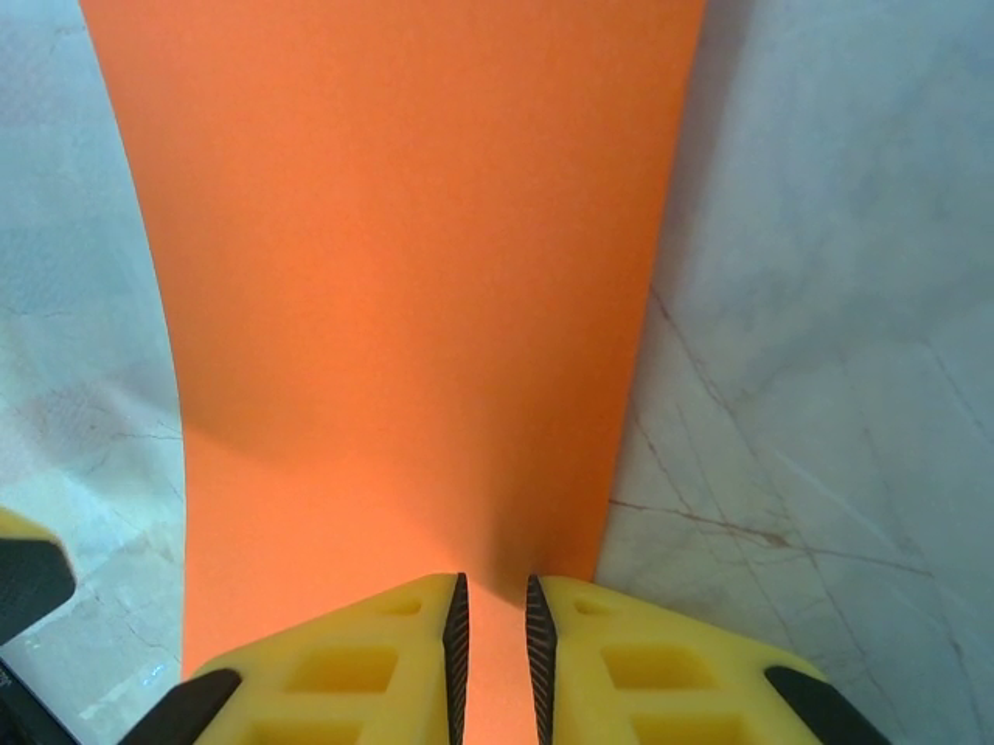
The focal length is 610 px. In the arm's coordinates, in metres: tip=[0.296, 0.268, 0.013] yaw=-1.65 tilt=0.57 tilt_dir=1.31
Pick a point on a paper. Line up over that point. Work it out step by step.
Paper: at (406, 280)
Going straight down, the gripper lands at: (508, 594)
Offset right in the image ≈ -0.016 m
Offset up in the image ≈ 0.048 m
Image right, in the arm's axes = (cos(yaw), sin(yaw)) = (cos(-1.65), sin(-1.65)) = (-0.079, -0.997)
Image up, in the arm's axes = (-sin(yaw), cos(yaw)) = (0.997, -0.079)
Move = offset right × image right + offset up × image up = -0.016 × (-0.079, -0.997) + 0.048 × (0.997, -0.079) = (0.049, 0.012) m
New position = tip + move = (0.296, 0.268) + (0.049, 0.012) = (0.345, 0.280) m
Length of the move = √(0.049² + 0.012²) = 0.050 m
Already lined up (within 0.02 m)? 0.050 ≥ 0.02, so no
